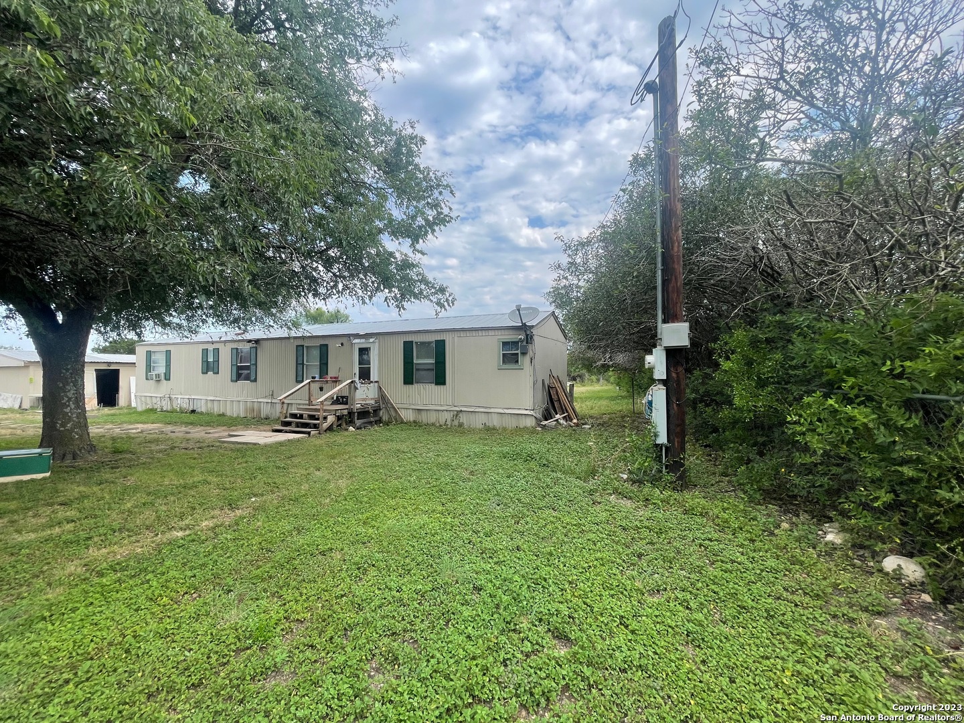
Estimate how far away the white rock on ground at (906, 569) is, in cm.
262.9
